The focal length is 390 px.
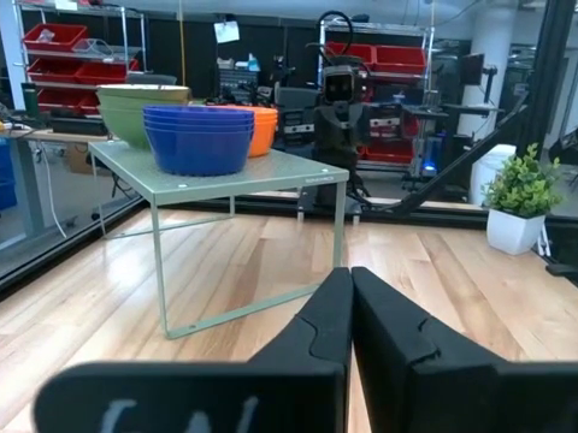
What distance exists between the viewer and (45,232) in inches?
111.71

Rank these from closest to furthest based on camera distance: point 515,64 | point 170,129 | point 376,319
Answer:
point 376,319 < point 170,129 < point 515,64

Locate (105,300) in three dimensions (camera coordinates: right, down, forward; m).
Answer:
(-0.210, 0.096, 0.462)

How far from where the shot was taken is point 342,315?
75 millimetres

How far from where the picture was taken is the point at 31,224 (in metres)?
2.769

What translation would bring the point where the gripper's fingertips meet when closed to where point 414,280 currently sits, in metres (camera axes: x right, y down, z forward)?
(0.155, 0.069, 0.417)

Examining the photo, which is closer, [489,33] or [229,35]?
[489,33]

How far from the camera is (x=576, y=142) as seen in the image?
93.1cm

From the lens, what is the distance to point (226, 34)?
447.0 centimetres

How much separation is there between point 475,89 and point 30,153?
3.611 metres

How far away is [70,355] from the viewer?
370 mm

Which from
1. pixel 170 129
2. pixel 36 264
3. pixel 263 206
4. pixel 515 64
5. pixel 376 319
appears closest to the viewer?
pixel 376 319

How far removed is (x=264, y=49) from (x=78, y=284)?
4433 millimetres

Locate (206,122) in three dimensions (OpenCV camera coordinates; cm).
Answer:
(-7.9, -9.2, 38.6)

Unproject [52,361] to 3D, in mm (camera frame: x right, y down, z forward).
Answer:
(-211, 130, 361)

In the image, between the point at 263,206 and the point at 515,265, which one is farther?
the point at 263,206

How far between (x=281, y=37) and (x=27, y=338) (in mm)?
4554

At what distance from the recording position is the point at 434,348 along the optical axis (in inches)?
2.38

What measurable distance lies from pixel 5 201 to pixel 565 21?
12.453ft

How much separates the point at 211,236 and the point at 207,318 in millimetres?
243

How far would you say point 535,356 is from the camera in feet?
1.229

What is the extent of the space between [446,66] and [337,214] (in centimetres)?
365.7

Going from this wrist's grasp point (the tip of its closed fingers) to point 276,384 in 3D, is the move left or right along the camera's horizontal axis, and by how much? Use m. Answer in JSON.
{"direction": "left", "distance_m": 0.019}

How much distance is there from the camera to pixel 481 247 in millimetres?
648

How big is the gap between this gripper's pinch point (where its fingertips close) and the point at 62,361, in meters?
0.353

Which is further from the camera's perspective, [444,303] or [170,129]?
[444,303]

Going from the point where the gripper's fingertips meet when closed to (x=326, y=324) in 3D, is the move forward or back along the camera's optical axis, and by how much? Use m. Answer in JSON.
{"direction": "back", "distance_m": 0.037}
